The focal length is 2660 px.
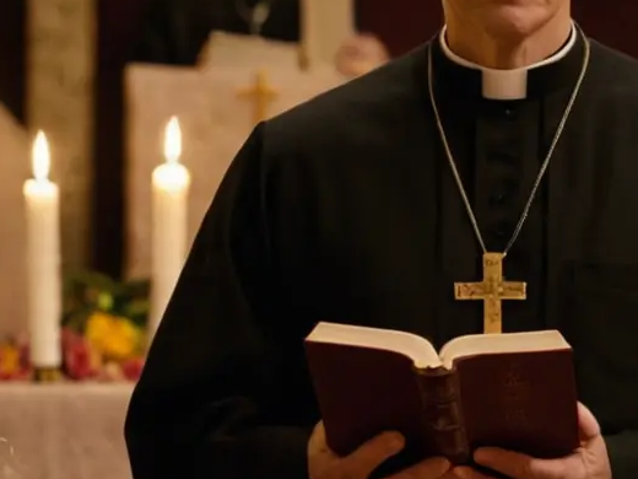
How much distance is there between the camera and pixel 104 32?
9.87 meters

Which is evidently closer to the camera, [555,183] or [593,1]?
[555,183]

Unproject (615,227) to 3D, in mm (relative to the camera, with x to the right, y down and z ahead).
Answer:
(379, -15, 3395)

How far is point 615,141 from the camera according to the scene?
3.50 meters

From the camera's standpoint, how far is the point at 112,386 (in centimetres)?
523

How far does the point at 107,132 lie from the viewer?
9.81 meters

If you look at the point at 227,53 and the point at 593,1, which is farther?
the point at 593,1

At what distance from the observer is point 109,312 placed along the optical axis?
7.17 meters

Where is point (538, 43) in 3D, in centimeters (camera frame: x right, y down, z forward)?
(29, -26, 346)

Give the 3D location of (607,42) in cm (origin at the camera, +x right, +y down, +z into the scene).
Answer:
(106, -72, 975)

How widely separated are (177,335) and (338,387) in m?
0.44

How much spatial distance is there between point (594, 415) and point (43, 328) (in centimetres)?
252

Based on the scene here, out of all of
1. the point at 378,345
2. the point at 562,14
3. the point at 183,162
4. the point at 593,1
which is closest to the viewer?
the point at 378,345

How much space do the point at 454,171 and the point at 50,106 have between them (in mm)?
6289

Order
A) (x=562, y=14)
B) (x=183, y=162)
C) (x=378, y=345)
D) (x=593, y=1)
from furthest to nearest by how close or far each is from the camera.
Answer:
(x=593, y=1), (x=183, y=162), (x=562, y=14), (x=378, y=345)

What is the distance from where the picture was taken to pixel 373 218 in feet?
11.3

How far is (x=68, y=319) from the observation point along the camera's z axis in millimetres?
7312

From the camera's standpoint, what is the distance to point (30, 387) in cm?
522

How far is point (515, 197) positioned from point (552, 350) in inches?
27.4

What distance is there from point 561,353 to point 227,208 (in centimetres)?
74

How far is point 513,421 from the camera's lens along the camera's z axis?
294 centimetres

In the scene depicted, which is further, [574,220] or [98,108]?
[98,108]

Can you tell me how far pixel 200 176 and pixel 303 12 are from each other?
0.82 m
